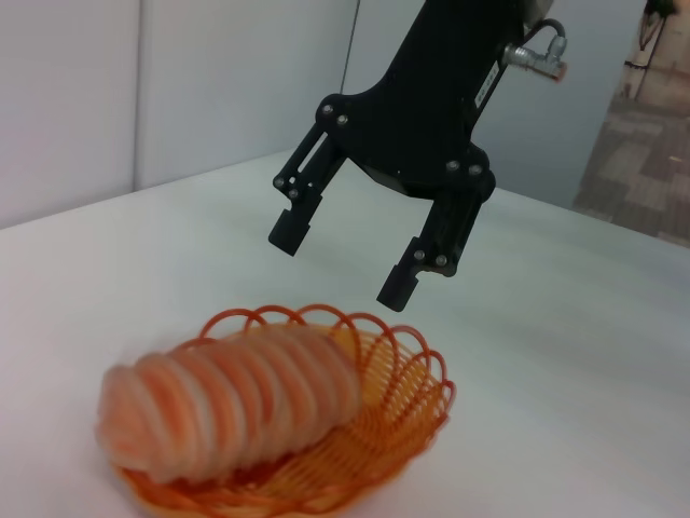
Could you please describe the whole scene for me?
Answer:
An orange woven basket with a looped rim sits on a white surface, holding a long, ridged, bread-like item in a pinkish-orange shade. A black two-fingered gripper reaches in from above. Pale panels stand behind the surface, and a patch of floor is visible at the upper right.
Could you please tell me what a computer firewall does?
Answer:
A firewall monitors network traffic and blocks connections that its rules do not allow.
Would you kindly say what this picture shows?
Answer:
It shows a black robotic gripper above a white surface where an orange basket holds a ridged, bread-like item.
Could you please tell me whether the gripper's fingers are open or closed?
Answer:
The gripper's fingers are open.
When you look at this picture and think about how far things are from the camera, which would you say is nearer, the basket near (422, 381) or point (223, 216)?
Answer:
basket near (422, 381)
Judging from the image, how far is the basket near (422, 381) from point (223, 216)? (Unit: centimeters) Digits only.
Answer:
30.5
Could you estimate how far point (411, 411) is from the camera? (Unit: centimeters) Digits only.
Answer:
35.1
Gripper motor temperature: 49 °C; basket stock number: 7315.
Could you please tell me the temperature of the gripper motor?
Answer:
The gripper motor temperature is 49 °C.
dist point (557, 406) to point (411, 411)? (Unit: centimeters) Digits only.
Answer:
12.3
